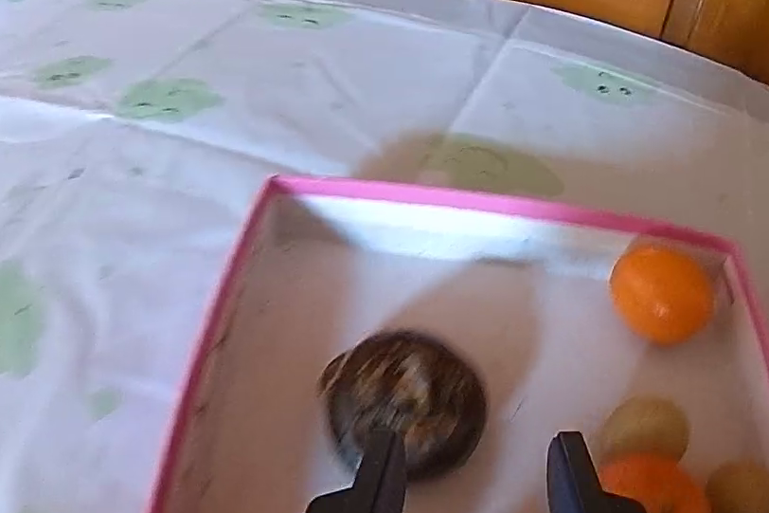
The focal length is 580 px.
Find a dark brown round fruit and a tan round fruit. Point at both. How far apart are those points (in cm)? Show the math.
Dark brown round fruit: pixel (406, 383), depth ≈ 15.9 cm
Tan round fruit: pixel (742, 490), depth ≈ 16.0 cm
Difference across the image ≈ 10.8 cm
Depth difference = 16.0 - 15.9 = 0.1 cm
Distance = √(difference across the image² + depth difference²) = √(10.8² + 0.1²) = 10.8 cm
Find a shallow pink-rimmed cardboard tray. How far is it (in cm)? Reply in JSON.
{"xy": [332, 263], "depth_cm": 21.6}
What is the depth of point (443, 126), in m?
0.285
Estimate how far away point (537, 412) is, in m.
0.190
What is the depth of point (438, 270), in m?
0.221
